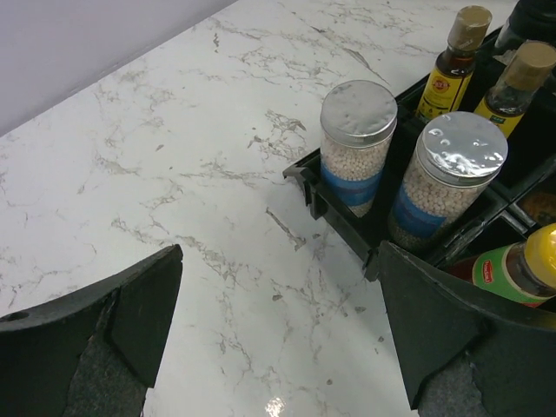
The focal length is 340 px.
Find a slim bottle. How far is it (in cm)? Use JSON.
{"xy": [450, 76], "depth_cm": 32.7}
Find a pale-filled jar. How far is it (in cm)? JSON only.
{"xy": [360, 109], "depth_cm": 25.7}
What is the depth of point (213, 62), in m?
0.505
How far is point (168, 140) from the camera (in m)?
0.451
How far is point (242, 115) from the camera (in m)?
0.459
